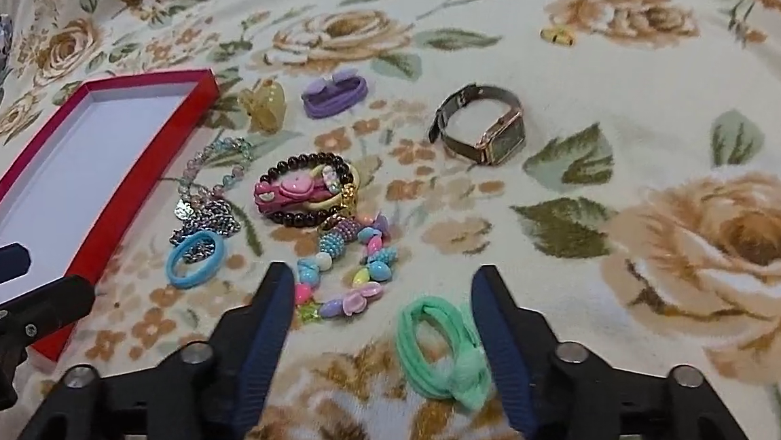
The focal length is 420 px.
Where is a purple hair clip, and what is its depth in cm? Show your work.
Pixel: (331, 94)
Edge pixels: (303, 106), (365, 81)
Span in pixels = √((365 - 303)² + (106 - 81)²) = 67 px
Real span ≈ 5.1 cm
Distance from the camera = focal length × real span / span in pixels = 420 × 5.1 / 67 = 32.0 cm
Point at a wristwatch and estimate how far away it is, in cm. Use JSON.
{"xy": [505, 134], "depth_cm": 23.9}
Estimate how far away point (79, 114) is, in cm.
40.7
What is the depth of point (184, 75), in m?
0.376
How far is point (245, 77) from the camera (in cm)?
38.2
